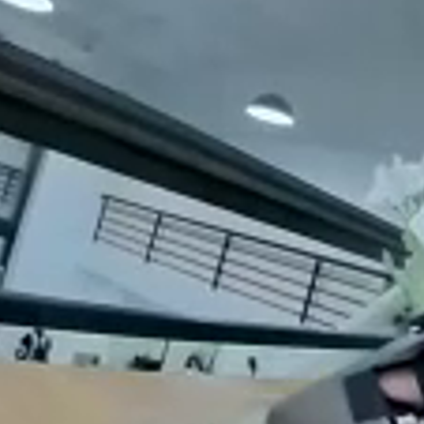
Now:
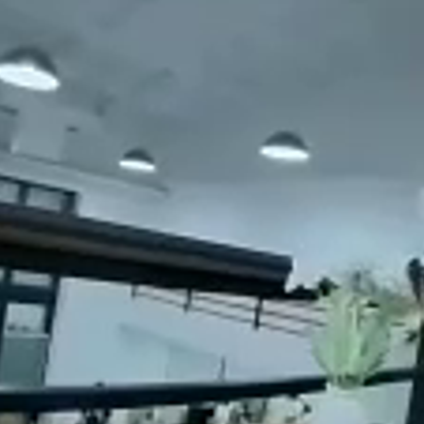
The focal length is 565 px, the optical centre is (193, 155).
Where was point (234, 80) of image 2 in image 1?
[229, 32]
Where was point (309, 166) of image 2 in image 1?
[293, 132]
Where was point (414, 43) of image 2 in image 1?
[418, 22]
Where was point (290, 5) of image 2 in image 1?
out of view
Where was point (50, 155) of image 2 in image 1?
hidden
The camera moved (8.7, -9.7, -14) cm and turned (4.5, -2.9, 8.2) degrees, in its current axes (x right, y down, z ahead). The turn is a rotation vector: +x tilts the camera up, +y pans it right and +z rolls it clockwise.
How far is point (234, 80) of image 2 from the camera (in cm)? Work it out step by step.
Same point in image 1: (229, 32)
Lens distortion: small
Without the rotation = (229, 32) rotated by (-4.5, 2.9, -8.2) degrees = (242, 71)
Parallax in y = 71 - 80 = -9 px, too small to triangulate
Depth: about 663.1 cm
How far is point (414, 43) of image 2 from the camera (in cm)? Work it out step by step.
Same point in image 1: (418, 22)
Lens distortion: too large to triangulate
Depth: about 551.8 cm
